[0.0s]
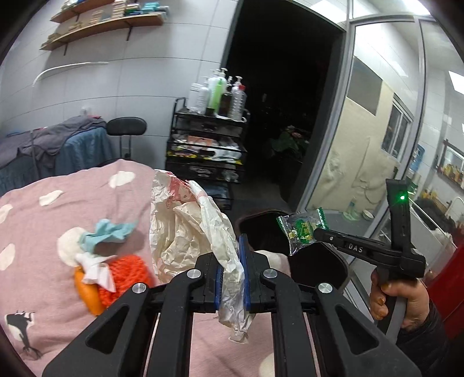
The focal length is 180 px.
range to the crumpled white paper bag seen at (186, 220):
127 millimetres
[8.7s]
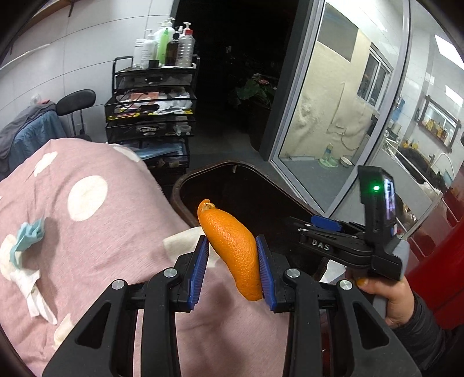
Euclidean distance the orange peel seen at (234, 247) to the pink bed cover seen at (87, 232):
172 millimetres
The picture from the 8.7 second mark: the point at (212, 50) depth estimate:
2568 millimetres
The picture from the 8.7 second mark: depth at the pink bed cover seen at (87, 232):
149 millimetres
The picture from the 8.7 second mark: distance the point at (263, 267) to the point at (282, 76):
1594 millimetres
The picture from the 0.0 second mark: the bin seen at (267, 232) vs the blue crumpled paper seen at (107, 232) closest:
the blue crumpled paper
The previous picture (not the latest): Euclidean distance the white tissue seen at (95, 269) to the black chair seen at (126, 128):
1135 millimetres
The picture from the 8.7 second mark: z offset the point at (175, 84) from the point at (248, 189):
157 millimetres
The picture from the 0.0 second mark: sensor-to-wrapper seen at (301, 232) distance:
264 millimetres
